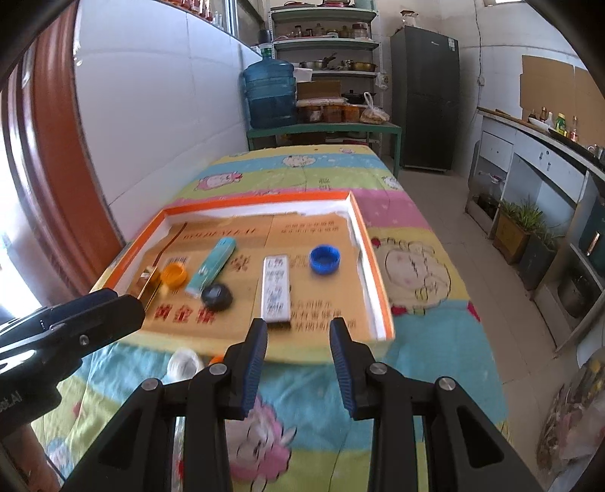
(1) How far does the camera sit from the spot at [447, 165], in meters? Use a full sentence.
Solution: From the look of it, the spot at [447, 165] is 1.856m from the camera.
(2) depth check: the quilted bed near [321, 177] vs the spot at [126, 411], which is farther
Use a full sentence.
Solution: Given the quilted bed near [321, 177] and the spot at [126, 411], the farther one from the lens is the quilted bed near [321, 177].
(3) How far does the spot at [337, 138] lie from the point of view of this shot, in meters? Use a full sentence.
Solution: The depth of the spot at [337, 138] is 1.755m.
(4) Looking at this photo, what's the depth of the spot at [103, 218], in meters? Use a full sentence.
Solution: From the look of it, the spot at [103, 218] is 0.282m from the camera.
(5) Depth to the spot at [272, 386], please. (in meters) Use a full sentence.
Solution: Relative to the camera, the spot at [272, 386] sits at a depth of 0.154m.
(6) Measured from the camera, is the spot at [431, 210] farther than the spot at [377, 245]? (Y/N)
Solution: Y
